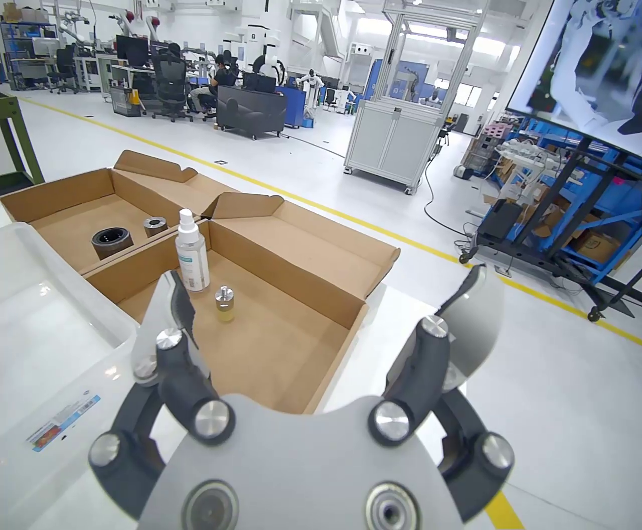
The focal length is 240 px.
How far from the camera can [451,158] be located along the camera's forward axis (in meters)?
4.99

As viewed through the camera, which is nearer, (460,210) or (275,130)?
(460,210)

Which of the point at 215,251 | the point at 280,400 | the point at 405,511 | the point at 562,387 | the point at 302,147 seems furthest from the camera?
the point at 302,147

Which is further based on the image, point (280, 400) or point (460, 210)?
point (460, 210)

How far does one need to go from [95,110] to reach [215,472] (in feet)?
17.70

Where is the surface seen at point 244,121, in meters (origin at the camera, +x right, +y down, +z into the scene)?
(-0.969, -1.988, 3.527)

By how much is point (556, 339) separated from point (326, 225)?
171.9cm

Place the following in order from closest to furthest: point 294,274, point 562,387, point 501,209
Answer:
point 294,274
point 562,387
point 501,209

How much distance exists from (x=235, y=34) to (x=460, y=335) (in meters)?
4.89

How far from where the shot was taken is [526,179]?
1.84 m

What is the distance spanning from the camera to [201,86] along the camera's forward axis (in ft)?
13.84

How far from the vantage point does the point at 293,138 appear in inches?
168.69

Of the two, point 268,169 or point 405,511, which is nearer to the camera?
point 405,511

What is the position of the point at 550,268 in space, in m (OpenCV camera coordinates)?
(1.903, 0.099, 1.746)

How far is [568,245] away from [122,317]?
2.93m

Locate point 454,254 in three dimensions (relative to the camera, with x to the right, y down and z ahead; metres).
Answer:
(1.173, -0.011, 1.901)

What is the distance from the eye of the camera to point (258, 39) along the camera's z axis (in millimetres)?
3354

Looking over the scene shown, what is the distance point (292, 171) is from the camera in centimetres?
277.3

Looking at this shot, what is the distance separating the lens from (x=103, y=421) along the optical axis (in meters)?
0.24

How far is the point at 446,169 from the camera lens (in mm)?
4278

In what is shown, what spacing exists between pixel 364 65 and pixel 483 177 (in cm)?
452.9

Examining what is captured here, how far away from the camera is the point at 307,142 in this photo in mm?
4220

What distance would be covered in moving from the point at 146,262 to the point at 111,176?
0.34 metres
